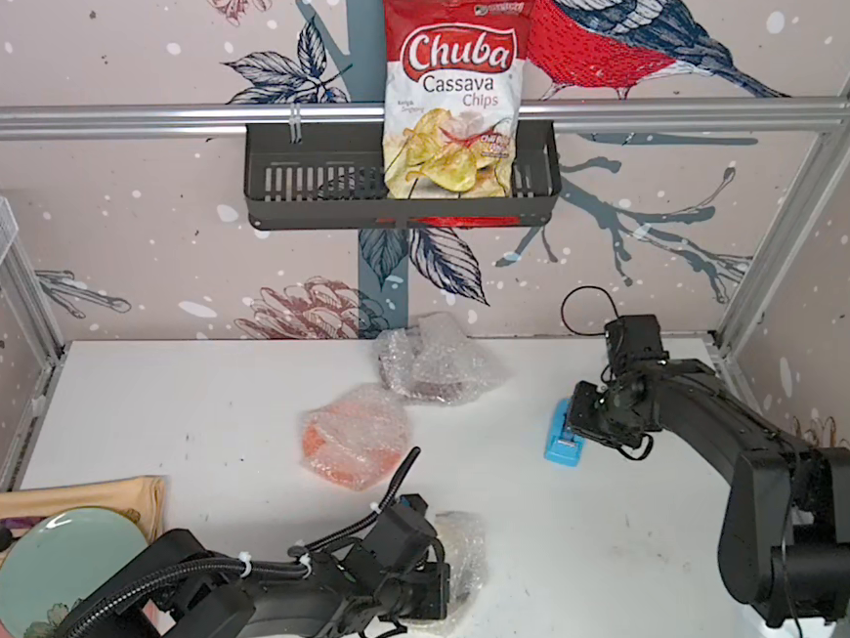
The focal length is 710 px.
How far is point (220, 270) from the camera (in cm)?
116.7
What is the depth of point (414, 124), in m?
0.885
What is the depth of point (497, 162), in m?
0.881
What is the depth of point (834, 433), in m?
1.016
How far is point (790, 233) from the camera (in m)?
1.077
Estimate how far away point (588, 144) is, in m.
1.003
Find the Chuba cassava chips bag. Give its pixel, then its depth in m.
(451, 124), 0.873 m
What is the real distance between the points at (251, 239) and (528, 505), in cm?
59.4
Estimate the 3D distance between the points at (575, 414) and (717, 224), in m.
0.421
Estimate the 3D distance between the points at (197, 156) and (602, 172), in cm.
58.6
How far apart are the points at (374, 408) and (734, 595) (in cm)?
58.0
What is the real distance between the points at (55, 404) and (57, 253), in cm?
24.3
